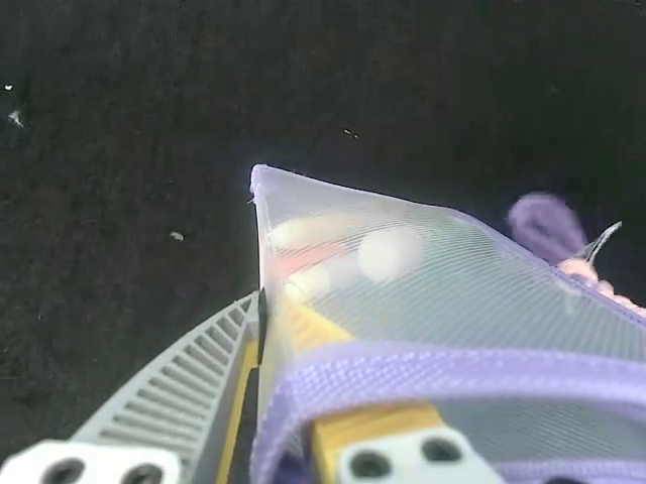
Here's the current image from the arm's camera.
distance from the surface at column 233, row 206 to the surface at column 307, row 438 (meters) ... 0.201
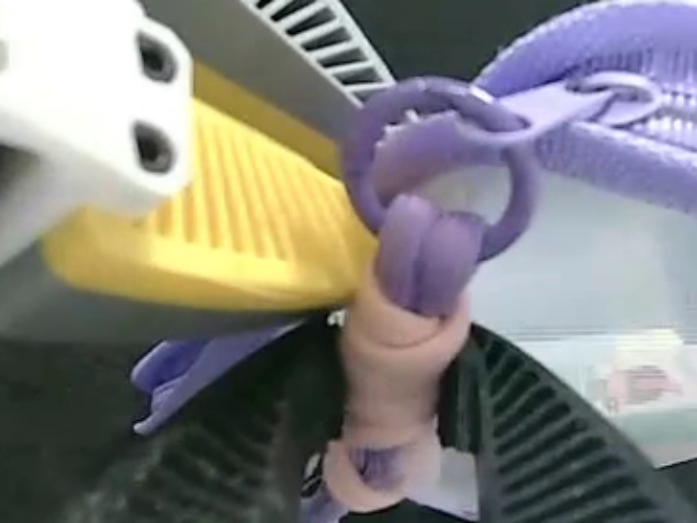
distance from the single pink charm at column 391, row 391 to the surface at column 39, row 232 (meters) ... 0.055
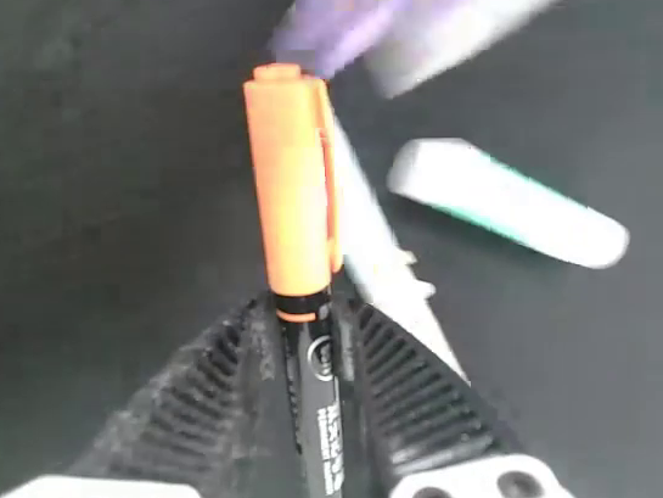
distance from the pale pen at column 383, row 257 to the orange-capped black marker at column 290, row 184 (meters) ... 0.090
